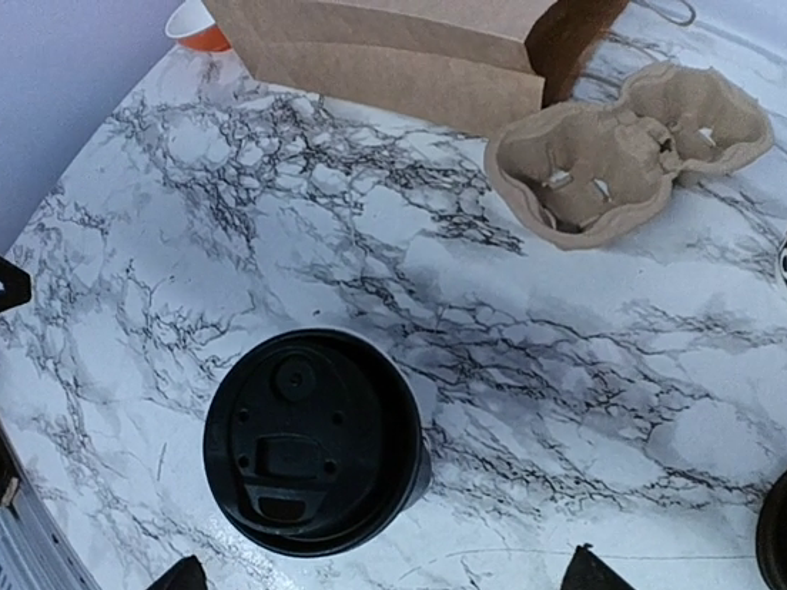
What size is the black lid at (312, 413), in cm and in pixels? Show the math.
Physical span: about 8.6 cm
Opposite edges: (312, 331), (312, 555)
Span in pixels = 555 - 331 = 224 px
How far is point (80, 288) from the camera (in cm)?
42.4
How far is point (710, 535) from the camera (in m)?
0.220
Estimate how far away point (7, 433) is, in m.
0.394
